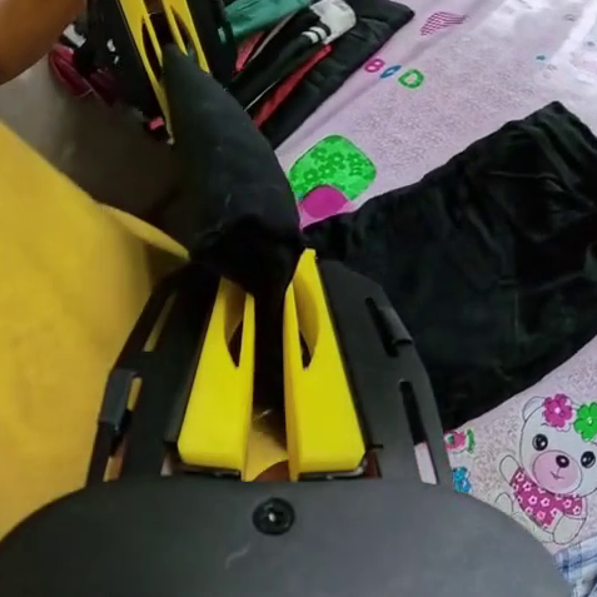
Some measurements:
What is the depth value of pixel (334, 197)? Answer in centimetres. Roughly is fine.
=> 52 cm.
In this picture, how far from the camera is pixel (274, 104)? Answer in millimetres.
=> 633 mm.
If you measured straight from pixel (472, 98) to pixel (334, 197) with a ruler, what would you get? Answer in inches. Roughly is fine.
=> 11 in.
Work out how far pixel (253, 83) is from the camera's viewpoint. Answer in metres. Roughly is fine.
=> 0.58 m.
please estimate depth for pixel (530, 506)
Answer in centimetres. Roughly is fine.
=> 27 cm.
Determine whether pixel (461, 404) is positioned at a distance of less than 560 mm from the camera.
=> Yes.
